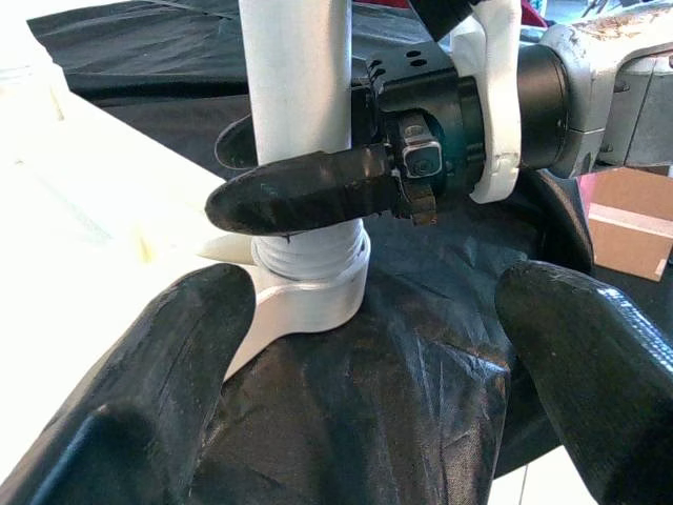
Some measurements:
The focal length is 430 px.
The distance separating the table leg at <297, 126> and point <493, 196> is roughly 7 centimetres.
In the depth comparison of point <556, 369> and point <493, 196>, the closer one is point <556, 369>.
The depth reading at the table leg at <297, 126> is 14 centimetres.
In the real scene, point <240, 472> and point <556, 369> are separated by 13 centimetres, point to point.
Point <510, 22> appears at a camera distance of 12 centimetres.
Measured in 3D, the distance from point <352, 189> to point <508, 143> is 5 centimetres.
